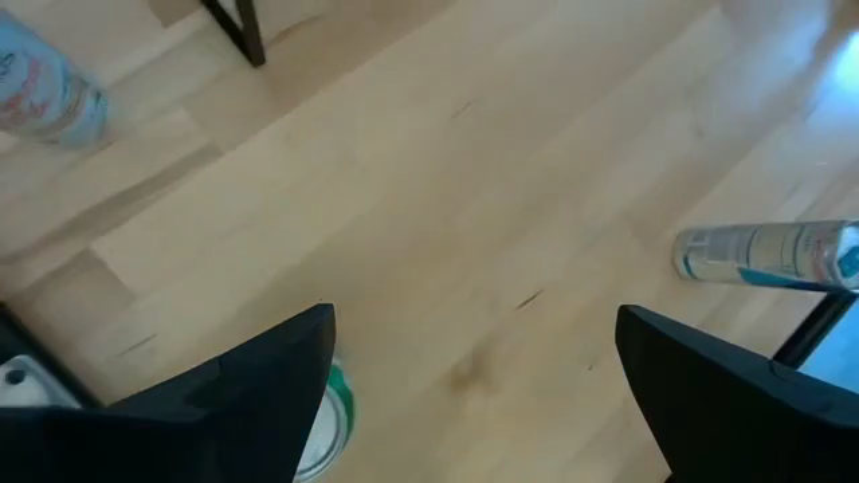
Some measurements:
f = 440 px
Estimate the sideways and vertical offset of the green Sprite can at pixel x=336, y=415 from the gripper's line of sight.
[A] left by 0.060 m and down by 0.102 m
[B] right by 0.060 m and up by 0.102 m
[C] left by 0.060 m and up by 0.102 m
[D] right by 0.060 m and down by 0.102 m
[A]
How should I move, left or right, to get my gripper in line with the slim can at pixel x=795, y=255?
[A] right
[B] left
[A]
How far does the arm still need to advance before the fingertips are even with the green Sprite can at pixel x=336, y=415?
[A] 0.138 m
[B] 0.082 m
[B]
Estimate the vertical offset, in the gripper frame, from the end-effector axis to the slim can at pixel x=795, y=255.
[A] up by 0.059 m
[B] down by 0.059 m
[B]
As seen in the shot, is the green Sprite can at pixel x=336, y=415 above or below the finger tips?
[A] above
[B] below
[B]
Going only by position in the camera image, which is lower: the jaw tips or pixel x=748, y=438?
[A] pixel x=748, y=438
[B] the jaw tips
[A]
